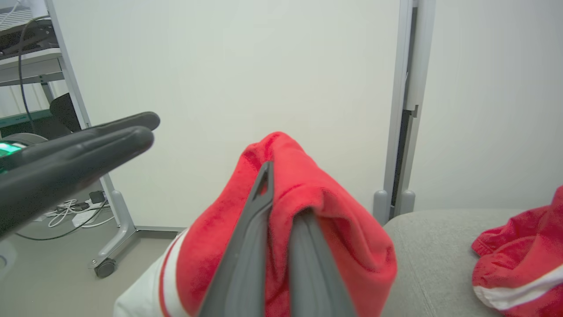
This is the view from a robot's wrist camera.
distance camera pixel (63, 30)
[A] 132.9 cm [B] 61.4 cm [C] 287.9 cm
[B]
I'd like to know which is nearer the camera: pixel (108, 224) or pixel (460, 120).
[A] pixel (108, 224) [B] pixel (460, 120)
[B]
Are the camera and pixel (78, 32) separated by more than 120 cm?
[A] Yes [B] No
[B]
